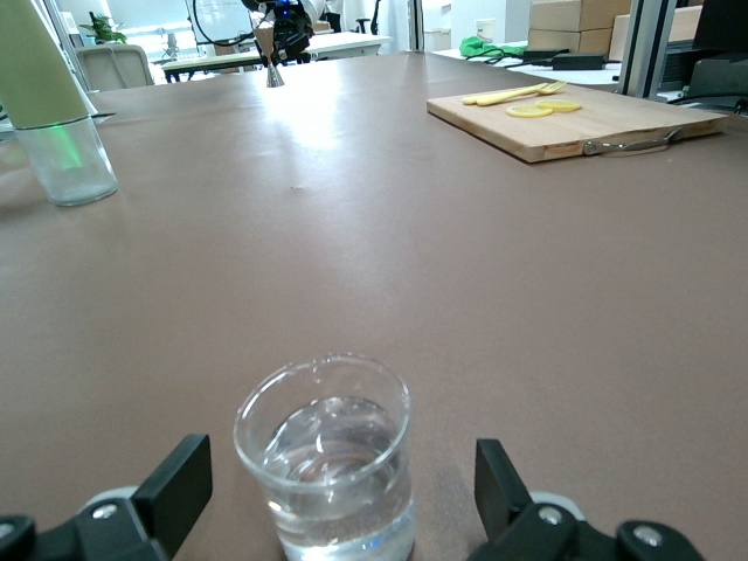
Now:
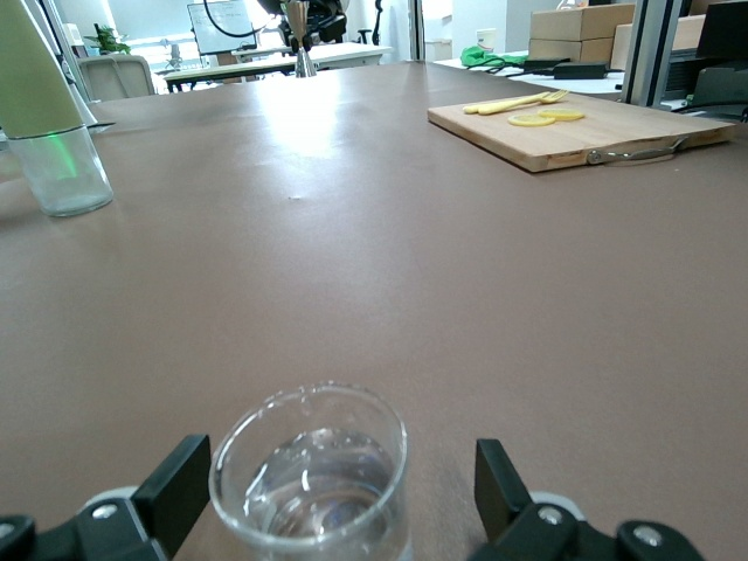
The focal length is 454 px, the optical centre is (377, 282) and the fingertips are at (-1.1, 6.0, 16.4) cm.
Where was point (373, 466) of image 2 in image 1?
[379, 433]
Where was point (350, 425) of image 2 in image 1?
[357, 392]
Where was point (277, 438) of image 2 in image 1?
[293, 403]
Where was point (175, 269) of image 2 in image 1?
[183, 256]
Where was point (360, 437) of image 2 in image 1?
[366, 404]
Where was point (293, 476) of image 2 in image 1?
[308, 440]
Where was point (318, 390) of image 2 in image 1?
[328, 361]
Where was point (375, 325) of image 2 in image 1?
[377, 308]
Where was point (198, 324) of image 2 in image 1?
[206, 307]
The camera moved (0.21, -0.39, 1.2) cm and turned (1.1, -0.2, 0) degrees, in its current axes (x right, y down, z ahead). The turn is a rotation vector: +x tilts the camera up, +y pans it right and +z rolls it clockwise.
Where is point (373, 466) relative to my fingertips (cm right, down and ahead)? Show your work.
Match in image 1: (379, 433)
Lens distortion: small, but the parallax is too slight for a reliable depth
Estimated depth ≈ 16.3 cm
Right of the camera = (x − centre x) × depth / focal length = (373 − 377) × 16.3 / 454 = -0.1 cm
Down from the camera = (y − centre y) × depth / focal length = (466 − 282) × 16.3 / 454 = 6.6 cm
From the fingertips = (right, down, depth) − fingertips = (-0.1, 6.6, 16.3) − (-1.1, 6.0, 16.4) = (1.0, 0.6, -0.1) cm
Between the fingers? yes
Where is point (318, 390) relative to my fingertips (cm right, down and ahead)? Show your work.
Match in image 1: (328, 361)
Lens distortion: small, but the parallax is too slight for a reliable depth
Estimated depth ≈ 19.2 cm
Right of the camera = (x − centre x) × depth / focal length = (318 − 377) × 19.2 / 454 = -2.5 cm
Down from the camera = (y − centre y) × depth / focal length = (390 − 282) × 19.2 / 454 = 4.6 cm
From the fingertips = (right, down, depth) − fingertips = (-2.5, 4.6, 19.2) − (-1.1, 6.0, 16.4) = (-1.4, -1.4, 2.8) cm
Between the fingers? no
